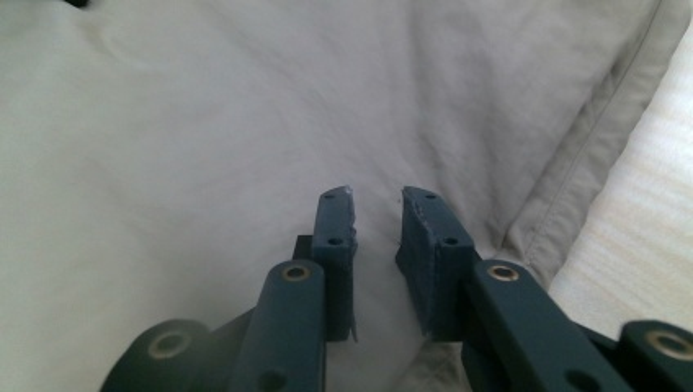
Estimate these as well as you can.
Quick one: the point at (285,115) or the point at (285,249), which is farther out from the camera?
the point at (285,115)
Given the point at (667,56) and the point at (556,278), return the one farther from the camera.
the point at (667,56)
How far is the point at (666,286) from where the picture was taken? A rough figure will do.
approximately 11 centimetres
